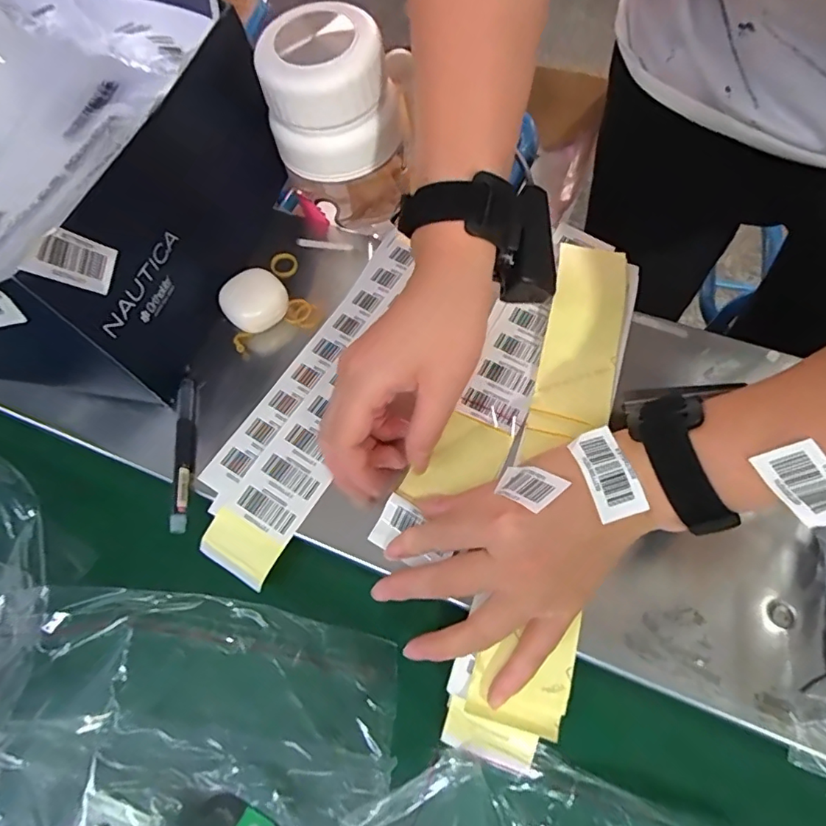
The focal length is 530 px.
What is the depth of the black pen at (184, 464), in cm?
35.3
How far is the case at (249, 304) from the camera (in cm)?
40.0
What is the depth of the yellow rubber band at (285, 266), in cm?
43.4
